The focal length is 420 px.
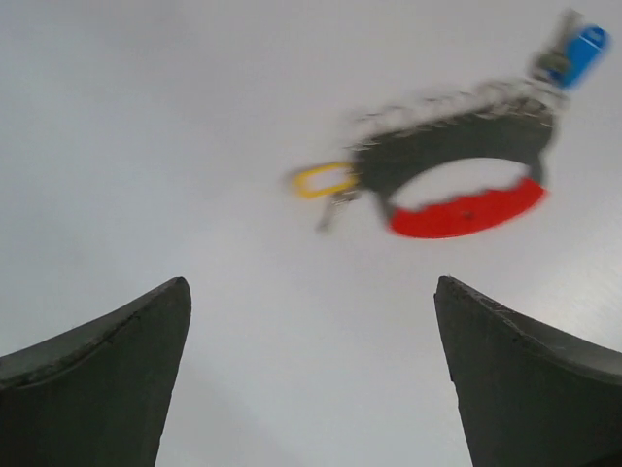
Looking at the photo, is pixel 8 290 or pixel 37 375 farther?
pixel 8 290

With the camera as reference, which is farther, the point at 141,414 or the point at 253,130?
the point at 253,130

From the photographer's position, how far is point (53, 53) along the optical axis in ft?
1.19

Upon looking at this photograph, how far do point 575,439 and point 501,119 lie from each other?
28.5cm

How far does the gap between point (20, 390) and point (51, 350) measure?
0.071 feet

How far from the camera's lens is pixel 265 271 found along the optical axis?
1.141 ft

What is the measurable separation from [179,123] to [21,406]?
1.033 feet

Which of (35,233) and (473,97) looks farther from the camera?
(35,233)

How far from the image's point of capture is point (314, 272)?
1.119 feet

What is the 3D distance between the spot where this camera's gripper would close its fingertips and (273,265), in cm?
20.0

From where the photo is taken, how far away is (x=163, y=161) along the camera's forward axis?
1.163 feet

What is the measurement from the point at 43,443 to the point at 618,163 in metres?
0.36

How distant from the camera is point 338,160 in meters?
0.33

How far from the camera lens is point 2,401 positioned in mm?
61

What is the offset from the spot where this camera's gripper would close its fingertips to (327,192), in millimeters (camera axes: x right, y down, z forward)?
(12, -51, 185)

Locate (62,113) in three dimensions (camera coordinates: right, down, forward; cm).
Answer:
(-21.7, -10.5, 36.6)

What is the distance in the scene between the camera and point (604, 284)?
306mm

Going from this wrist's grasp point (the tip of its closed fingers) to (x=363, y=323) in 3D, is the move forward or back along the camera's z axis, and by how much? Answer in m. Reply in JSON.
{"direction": "forward", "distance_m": 0.189}

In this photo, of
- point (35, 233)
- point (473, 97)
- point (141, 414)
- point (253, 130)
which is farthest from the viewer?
point (35, 233)

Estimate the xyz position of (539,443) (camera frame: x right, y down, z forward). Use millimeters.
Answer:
(45, 41, 80)

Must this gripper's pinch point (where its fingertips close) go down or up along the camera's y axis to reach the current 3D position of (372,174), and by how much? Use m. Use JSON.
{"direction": "up", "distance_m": 0.064}

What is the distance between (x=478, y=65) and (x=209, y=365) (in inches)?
12.80

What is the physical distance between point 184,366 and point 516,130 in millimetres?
333

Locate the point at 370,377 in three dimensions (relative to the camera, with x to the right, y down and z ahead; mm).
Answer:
(49, 118, 341)

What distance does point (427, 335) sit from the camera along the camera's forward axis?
331 millimetres

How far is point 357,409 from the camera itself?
1.133ft

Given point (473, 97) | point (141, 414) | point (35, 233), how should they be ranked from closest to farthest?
point (141, 414), point (473, 97), point (35, 233)
